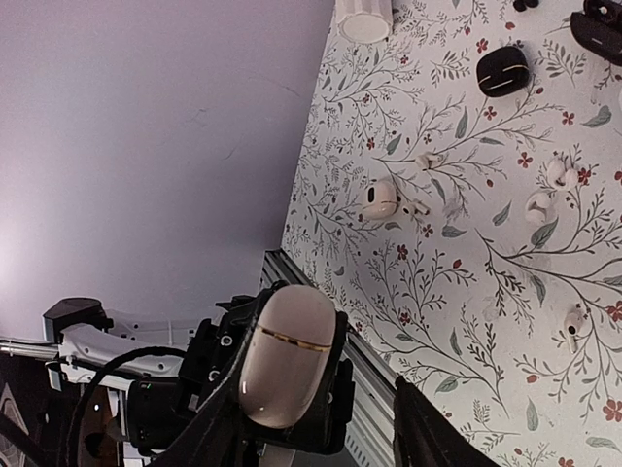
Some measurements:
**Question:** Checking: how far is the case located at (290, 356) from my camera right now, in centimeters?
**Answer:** ~8.6 cm

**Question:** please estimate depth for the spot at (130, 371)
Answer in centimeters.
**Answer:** ~28.0 cm

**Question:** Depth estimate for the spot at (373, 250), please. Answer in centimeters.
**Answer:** ~42.6 cm

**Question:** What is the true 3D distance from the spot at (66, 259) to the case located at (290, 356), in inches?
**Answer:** ~28.3 in

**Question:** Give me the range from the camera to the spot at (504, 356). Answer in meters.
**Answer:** ~0.242 m

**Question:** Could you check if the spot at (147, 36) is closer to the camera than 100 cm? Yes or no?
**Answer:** yes

